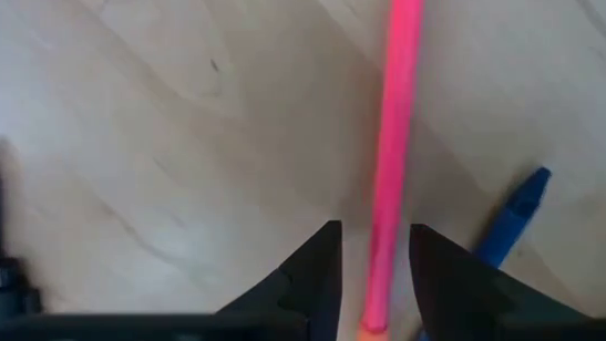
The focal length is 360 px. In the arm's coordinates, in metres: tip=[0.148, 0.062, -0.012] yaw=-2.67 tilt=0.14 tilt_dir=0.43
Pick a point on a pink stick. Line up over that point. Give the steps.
Pink stick: at (389, 142)
Where the gripper would land: (382, 233)
Gap right in the picture ~ 0.001 m
Gap up in the picture ~ 0.029 m
Picture right, in the arm's axes = (cos(yaw), sin(yaw)) = (cos(-2.67), sin(-2.67)) = (-0.891, -0.454)
Picture up, in the arm's axes = (-sin(yaw), cos(yaw)) = (0.454, -0.891)
Move = gap right * picture right + gap up * picture up = 0.001 * (-0.891, -0.454) + 0.029 * (0.454, -0.891) = (0.012, -0.026) m
Target = tip + move = (0.148, 0.062) + (0.012, -0.026) = (0.160, 0.036) m
Length of the move = sqrt(0.012**2 + (-0.026)**2) = 0.029 m
Lined up before moving (within 0.02 m)? 0.029 >= 0.02, so no
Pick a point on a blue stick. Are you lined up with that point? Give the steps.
Blue stick: at (514, 215)
Where the gripper would land: (382, 233)
Gap right in the picture ~ 0.038 m
Gap up in the picture ~ 0.008 m
Picture right, in the arm's axes = (cos(yaw), sin(yaw)) = (cos(-2.67), sin(-2.67)) = (-0.891, -0.454)
Picture up, in the arm's axes = (-sin(yaw), cos(yaw)) = (0.454, -0.891)
Move = gap right * picture right + gap up * picture up = 0.038 * (-0.891, -0.454) + 0.008 * (0.454, -0.891) = (-0.030, -0.024) m
Target = tip + move = (0.148, 0.062) + (-0.030, -0.024) = (0.118, 0.038) m
Length of the move = sqrt((-0.030)**2 + (-0.024)**2) = 0.038 m
Lined up (within 0.02 m)? 0.038 >= 0.02, so no
